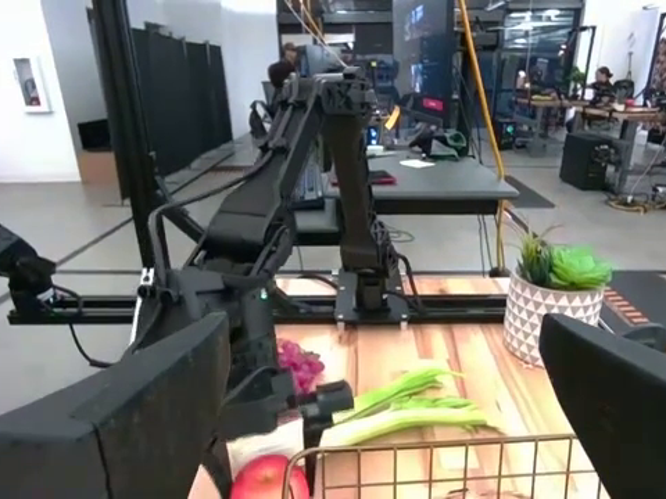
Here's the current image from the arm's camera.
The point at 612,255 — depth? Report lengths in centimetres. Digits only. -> 302.7
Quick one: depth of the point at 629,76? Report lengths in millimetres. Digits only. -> 4707
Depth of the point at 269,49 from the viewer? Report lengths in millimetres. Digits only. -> 5408
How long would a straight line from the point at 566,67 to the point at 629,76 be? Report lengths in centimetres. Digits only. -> 70.8
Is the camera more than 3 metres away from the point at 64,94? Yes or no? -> Yes.
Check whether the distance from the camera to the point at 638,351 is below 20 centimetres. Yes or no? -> Yes.
